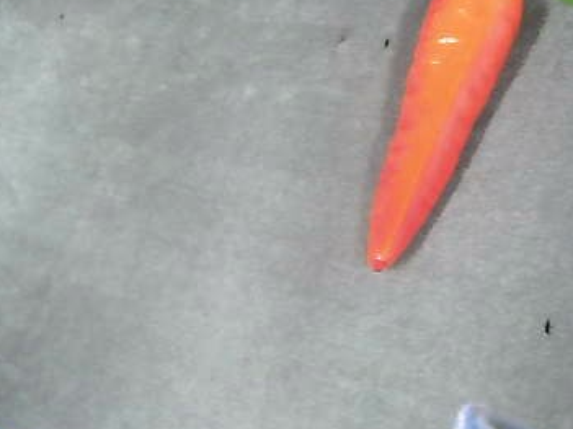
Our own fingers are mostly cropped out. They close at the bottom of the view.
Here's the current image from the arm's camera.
To point right at the carrot near 470,25, I need to shift eleven centimetres to the right and six centimetres up.
Measured along the approach axis, the fingertips are short of the carrot near 470,25 by twenty-three centimetres.
